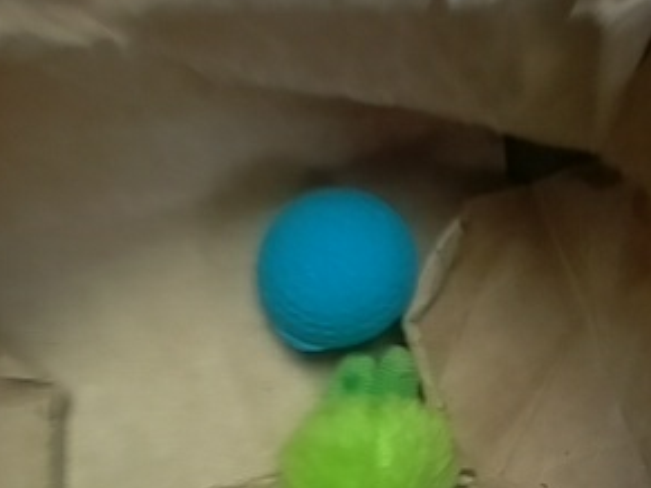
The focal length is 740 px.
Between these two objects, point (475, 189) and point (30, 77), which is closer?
point (30, 77)

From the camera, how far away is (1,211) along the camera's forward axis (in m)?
0.19

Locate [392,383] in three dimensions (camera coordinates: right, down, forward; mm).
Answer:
(18, 35, 193)

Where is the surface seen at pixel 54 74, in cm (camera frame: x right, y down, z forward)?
(-6.0, -3.9, 16.6)

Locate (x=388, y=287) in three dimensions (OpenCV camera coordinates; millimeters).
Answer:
(15, 10, 186)

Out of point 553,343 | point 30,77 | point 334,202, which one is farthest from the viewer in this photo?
point 553,343

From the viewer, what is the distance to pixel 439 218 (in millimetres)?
222

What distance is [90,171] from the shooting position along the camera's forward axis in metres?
0.20

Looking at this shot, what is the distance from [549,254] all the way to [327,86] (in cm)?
8.4

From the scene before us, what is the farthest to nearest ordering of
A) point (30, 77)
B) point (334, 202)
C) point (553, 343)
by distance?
point (553, 343) → point (334, 202) → point (30, 77)

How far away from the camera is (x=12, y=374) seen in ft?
0.58

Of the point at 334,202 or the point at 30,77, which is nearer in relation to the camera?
the point at 30,77

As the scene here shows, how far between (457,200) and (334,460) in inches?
3.46

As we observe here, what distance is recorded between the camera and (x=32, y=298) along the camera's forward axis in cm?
20.0

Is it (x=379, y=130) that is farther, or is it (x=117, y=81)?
(x=379, y=130)

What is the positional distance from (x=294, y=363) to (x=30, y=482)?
8.0cm

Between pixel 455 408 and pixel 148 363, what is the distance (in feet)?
0.28

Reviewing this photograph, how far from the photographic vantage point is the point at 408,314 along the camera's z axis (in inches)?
7.88

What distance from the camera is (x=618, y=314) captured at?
0.22 m

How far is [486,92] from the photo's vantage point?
0.17 metres

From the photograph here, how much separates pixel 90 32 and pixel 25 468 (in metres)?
0.11

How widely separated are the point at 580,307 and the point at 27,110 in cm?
15.6

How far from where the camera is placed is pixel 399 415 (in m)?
0.18
